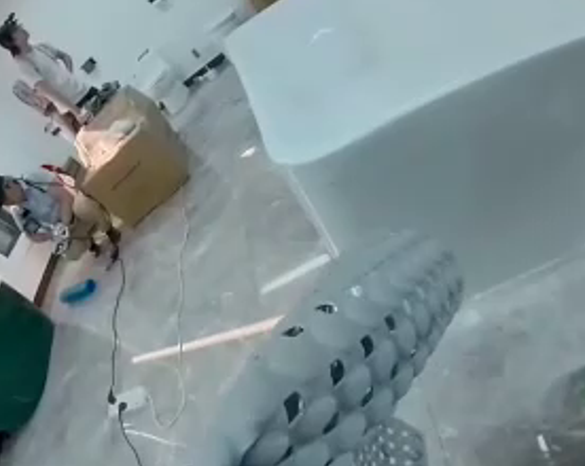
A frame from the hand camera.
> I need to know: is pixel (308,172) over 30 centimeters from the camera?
Yes.
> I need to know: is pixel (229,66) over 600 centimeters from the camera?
No.
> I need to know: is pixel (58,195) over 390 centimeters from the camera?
No.
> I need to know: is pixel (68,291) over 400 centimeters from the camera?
No.
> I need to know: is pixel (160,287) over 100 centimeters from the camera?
Yes.
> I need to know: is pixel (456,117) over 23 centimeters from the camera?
Yes.
